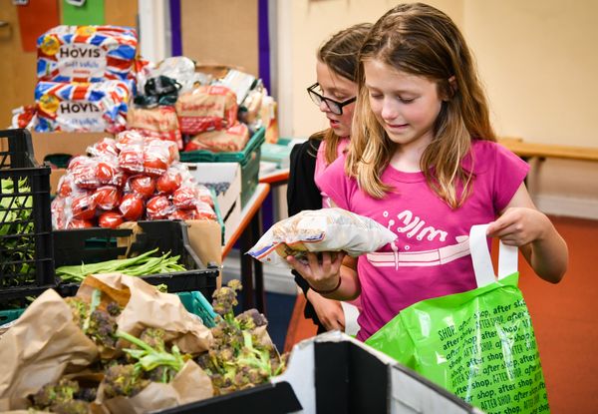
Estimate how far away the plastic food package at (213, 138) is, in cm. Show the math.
Opposite edges: (185, 151), (249, 132)
Real span ≈ 26.6 cm
Span in pixels = √((249 − 185)² + (151 − 132)²) = 67 px
Focal length ≈ 800 px
Distance = focal length × real span ÷ span in pixels = 800 × 26.6 ÷ 67 = 317.6 cm
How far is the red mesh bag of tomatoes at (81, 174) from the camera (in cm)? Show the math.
Opposite edges: (84, 155), (84, 188)
Real span ≈ 9.7 cm
Span in pixels = 188 − 155 = 33 px
Distance = focal length × real span ÷ span in pixels = 800 × 9.7 ÷ 33 = 235.2 cm
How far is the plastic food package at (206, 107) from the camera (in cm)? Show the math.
Opposite edges: (175, 108), (238, 108)
Real span ≈ 25.0 cm
Span in pixels = 238 − 175 = 63 px
Distance = focal length × real span ÷ span in pixels = 800 × 25.0 ÷ 63 = 317.5 cm
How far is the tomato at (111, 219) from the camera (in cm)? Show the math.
Opposite edges: (98, 220), (123, 220)
Real span ≈ 7.4 cm
Span in pixels = 123 − 98 = 25 px
Distance = focal length × real span ÷ span in pixels = 800 × 7.4 ÷ 25 = 236.8 cm
